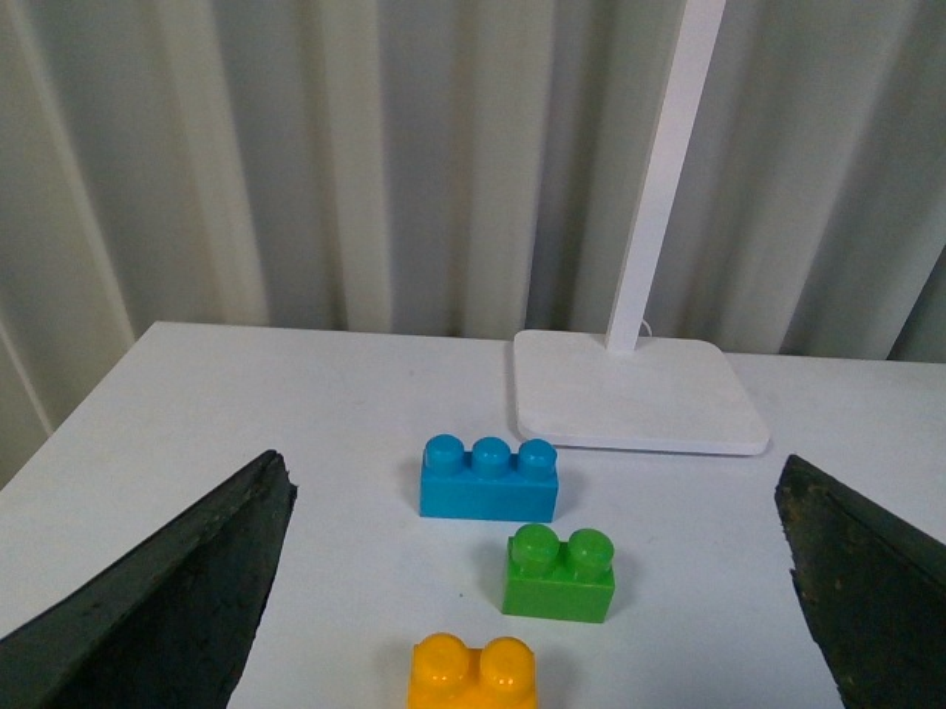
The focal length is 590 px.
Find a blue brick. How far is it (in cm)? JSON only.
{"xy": [481, 483], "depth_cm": 40.2}
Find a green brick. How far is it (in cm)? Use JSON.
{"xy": [556, 579], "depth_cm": 34.5}
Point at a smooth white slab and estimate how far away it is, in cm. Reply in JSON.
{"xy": [671, 395], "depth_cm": 55.5}
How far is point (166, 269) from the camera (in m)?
0.67
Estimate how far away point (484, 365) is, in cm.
62.0
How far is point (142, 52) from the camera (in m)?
0.54
